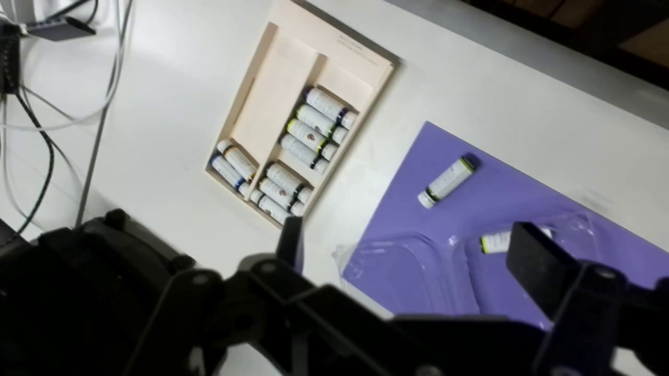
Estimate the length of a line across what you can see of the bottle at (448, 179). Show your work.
Actual span ~ 8.1 cm
Edges: (422, 204), (471, 160)
Span in pixels = sqrt((471 - 422)**2 + (204 - 160)**2) = 66 px
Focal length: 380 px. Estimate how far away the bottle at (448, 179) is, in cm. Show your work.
Depth = focal length * actual span / span in pixels = 380 * 8.1 / 66 = 46.6 cm
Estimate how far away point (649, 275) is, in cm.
43.2
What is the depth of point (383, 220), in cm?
54.3
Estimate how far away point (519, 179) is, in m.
0.463
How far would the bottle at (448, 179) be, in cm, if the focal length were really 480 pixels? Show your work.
Depth = focal length * actual span / span in pixels = 480 * 8.1 / 66 = 58.9 cm
